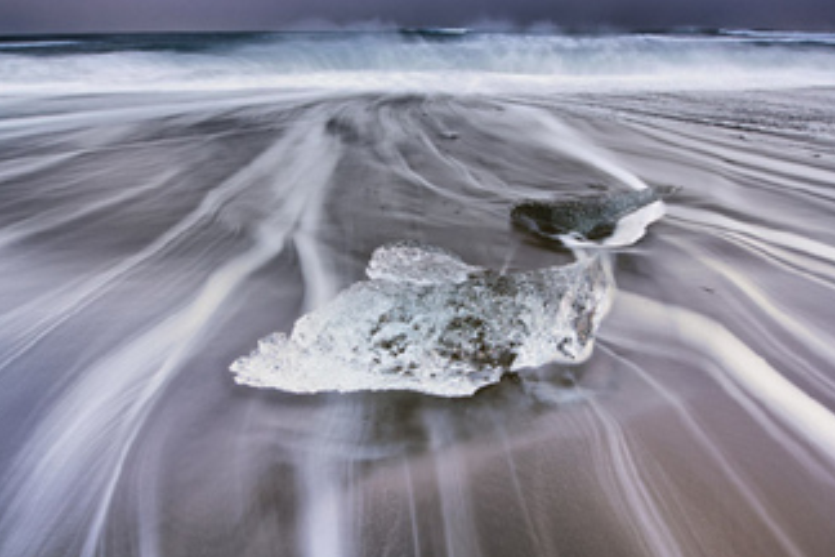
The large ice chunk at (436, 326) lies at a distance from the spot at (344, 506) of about 17.0 inches.
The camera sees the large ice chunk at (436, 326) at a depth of 56.4 inches.
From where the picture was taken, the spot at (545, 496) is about 46.4 inches away.
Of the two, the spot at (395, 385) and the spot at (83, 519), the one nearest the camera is the spot at (83, 519).
